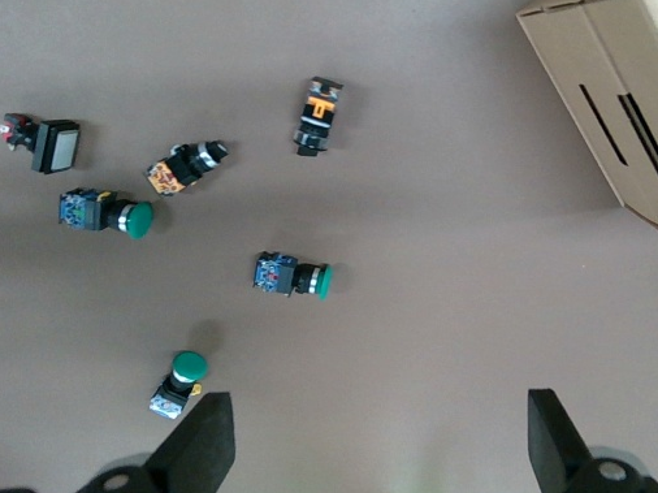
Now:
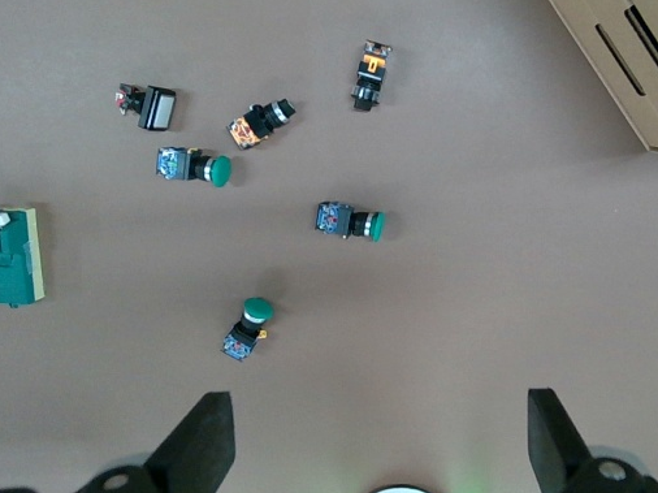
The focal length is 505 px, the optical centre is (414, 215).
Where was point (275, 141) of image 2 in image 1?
[203, 185]
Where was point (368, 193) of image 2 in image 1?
[314, 243]
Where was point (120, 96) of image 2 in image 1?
[6, 130]
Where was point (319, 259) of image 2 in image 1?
[258, 311]
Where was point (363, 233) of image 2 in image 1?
[308, 291]
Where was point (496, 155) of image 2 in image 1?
[458, 206]
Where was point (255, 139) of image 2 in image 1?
[179, 187]
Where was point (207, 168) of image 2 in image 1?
[122, 218]
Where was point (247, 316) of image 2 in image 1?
[177, 376]
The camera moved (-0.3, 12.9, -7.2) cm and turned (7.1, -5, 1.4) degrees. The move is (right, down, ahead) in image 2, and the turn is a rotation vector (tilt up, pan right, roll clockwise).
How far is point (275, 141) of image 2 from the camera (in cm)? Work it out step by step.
Match in image 1: (203, 185)
Lens distortion: small
With the camera's turn undone = (203, 185) rotated by (-7.1, 5, -1.4) degrees = (253, 252)
Disparity in y = 252 − 141 = 111 px
Pixels from centre = 252 − 215 = 37 px
Depth = (focal length × move down − pixels from centre × move ahead) ÷ disparity = (505 × 12.9 − 37 × (-7.2)) ÷ 111 = (6514.5 − (-266.4)) ÷ 111 = 6780.9 ÷ 111 = 61.1 cm
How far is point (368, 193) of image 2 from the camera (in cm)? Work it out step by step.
Match in image 1: (314, 243)
Lens distortion: small
With the camera's turn undone = (314, 243) rotated by (-7.1, 5, -1.4) degrees = (360, 308)
Disparity in y = 308 − 193 = 115 px
Pixels from centre = 308 − 215 = 93 px
Depth = (focal length × move down − pixels from centre × move ahead) ÷ disparity = (505 × 12.9 − 93 × (-7.2)) ÷ 115 = (6514.5 − (-669.6)) ÷ 115 = 7184.1 ÷ 115 = 62.5 cm
